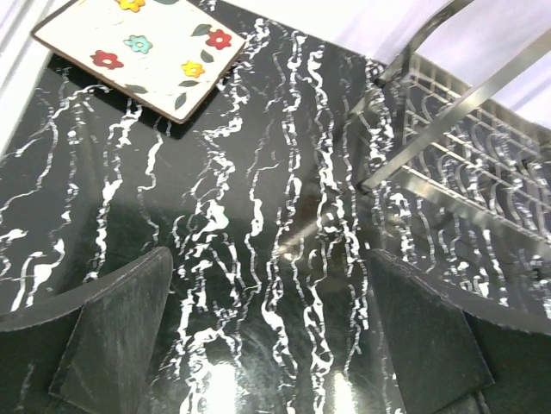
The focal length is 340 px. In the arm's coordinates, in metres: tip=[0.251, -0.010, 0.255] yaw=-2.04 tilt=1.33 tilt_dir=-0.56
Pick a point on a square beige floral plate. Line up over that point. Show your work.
Square beige floral plate: pixel (161, 51)
Spot straight below the gripper: (193, 322)
Offset right in the picture ~ -0.089 m
Offset up in the picture ~ 0.362 m
Picture right, in the arm's axes = (cos(yaw), sin(yaw)) = (cos(-2.04), sin(-2.04)) = (-0.452, -0.892)
Picture up, in the arm's axes = (-sin(yaw), cos(yaw)) = (0.892, -0.452)
Move = offset right * picture right + offset up * picture up = -0.089 * (-0.452, -0.892) + 0.362 * (0.892, -0.452) = (0.363, -0.084) m
Goal = tip + move = (0.251, -0.010) + (0.363, -0.084) = (0.614, -0.094) m
Distance to move = sqrt(0.363**2 + (-0.084)**2) = 0.373 m
Lined up to begin with (within 0.02 m)? 0.373 >= 0.02, so no
